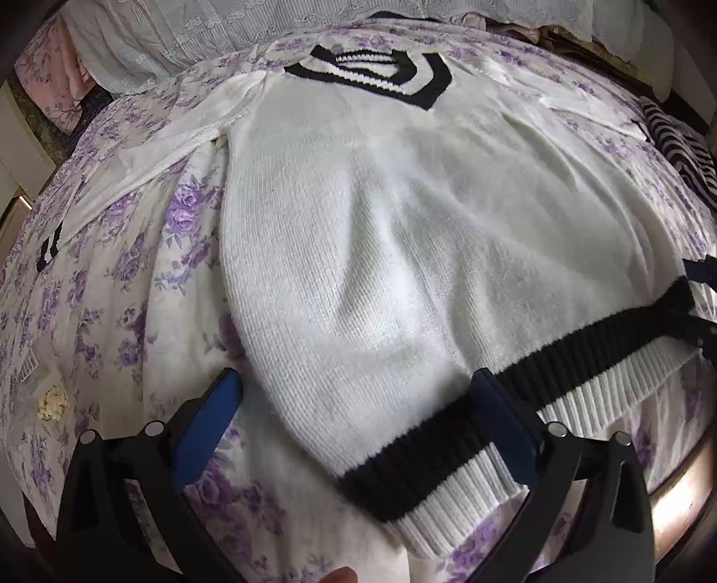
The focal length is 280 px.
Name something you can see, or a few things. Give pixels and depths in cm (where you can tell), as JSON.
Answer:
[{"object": "black-and-white striped garment", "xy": [681, 143]}, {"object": "white knit sweater", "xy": [381, 233], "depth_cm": 13.6}, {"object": "white ribbed hem", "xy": [478, 489], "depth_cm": 7.8}]

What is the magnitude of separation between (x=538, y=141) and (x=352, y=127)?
0.160m

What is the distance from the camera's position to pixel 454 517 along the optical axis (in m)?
0.074

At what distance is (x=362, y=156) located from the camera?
163 millimetres

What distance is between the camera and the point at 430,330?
115 millimetres

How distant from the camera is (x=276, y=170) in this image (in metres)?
0.159

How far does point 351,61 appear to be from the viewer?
10.98 inches

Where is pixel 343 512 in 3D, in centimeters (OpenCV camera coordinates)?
(-0.4, 8.4, 8.2)

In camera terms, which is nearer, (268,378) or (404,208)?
(268,378)

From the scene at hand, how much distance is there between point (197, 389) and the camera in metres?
0.105

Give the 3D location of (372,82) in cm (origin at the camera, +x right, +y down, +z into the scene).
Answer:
(1.9, -22.7, 23.1)

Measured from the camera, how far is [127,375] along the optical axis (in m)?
0.113

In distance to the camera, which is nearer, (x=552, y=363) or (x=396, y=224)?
(x=552, y=363)

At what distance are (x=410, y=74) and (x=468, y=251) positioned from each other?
0.933 feet

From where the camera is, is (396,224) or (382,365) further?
(396,224)

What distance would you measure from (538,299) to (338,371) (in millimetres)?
102

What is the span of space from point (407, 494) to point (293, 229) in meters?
0.132

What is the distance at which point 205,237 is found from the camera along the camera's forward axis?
145 millimetres
